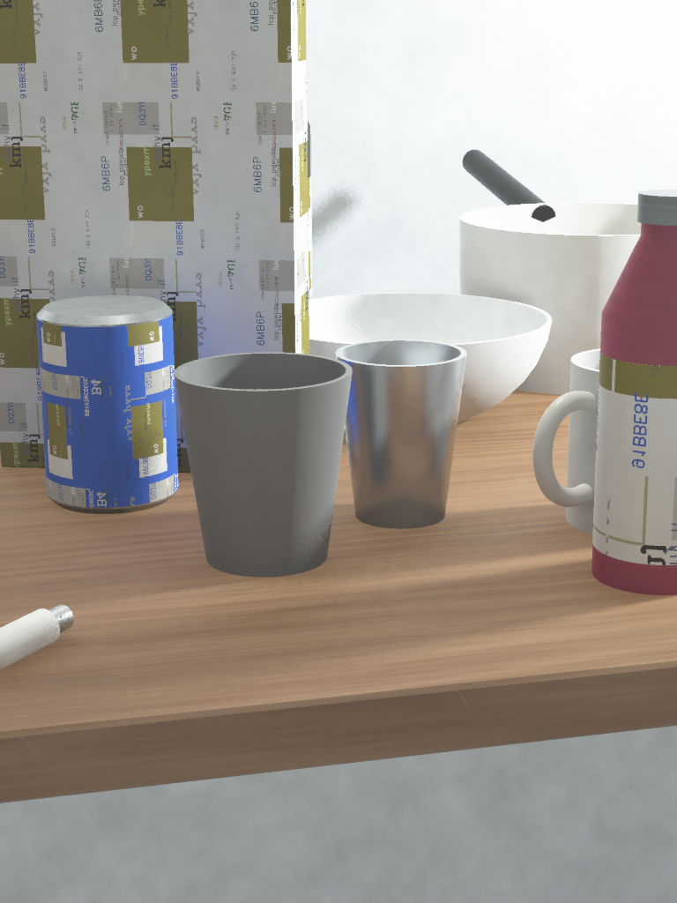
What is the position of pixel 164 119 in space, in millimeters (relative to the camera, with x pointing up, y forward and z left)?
(187, 887, 98)

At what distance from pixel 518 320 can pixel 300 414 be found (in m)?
0.403

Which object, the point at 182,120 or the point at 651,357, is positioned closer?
the point at 651,357

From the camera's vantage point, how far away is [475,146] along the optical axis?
1534 mm

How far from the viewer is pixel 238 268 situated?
0.904 meters

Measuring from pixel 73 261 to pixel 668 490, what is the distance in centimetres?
38.3

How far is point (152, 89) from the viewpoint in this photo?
2.898 feet

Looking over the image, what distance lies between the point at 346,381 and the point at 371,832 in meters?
1.048

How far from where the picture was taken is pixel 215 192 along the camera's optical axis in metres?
0.894

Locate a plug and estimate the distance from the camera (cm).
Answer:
[33,633], 66.8 cm

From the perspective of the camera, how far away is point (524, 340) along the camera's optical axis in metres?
1.001

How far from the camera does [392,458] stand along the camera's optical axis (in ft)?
2.698

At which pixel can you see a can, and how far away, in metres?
(108, 403), 0.844 metres

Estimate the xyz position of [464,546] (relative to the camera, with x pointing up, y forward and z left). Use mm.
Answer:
(-49, 809, -65)

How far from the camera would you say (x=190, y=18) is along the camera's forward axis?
870 millimetres

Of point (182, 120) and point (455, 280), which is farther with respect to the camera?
point (455, 280)

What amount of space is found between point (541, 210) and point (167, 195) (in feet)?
1.514

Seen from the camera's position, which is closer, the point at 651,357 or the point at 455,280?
the point at 651,357

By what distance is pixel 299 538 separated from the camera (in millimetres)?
763
